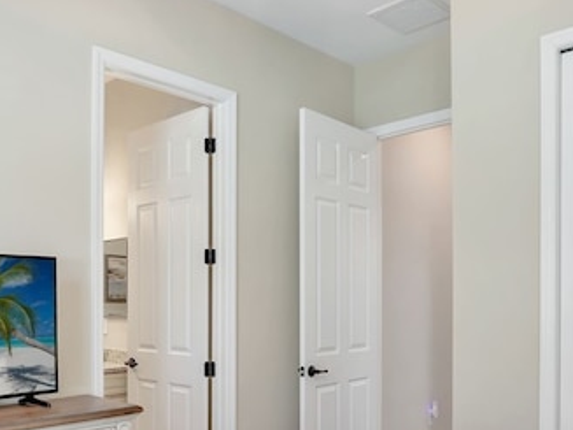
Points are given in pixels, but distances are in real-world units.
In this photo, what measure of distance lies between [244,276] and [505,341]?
4.39 feet

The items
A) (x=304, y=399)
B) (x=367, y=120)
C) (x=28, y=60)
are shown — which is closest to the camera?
(x=28, y=60)

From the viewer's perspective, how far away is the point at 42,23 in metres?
2.57

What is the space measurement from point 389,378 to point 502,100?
2086 millimetres

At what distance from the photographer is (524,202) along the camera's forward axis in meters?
2.80

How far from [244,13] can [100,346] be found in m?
1.99

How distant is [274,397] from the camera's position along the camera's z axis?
3433mm

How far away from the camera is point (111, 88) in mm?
4365

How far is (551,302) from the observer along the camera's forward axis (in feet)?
8.75

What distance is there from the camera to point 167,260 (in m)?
3.50

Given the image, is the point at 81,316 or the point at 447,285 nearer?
the point at 81,316

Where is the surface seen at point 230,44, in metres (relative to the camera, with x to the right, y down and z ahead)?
(-0.32, -0.91, 3.43)

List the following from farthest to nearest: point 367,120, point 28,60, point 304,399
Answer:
point 367,120 > point 304,399 > point 28,60

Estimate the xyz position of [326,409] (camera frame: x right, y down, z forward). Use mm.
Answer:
(226, 1108, 3396)

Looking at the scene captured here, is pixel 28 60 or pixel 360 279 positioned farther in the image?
pixel 360 279

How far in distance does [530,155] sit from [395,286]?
178cm

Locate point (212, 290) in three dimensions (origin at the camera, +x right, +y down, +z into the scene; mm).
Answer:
(-408, 418, 3294)

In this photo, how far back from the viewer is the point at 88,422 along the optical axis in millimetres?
2033

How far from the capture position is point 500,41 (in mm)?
2973

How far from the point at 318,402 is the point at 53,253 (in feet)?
5.57

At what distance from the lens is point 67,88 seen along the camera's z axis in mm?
2619

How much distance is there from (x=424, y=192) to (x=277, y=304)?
5.84 feet
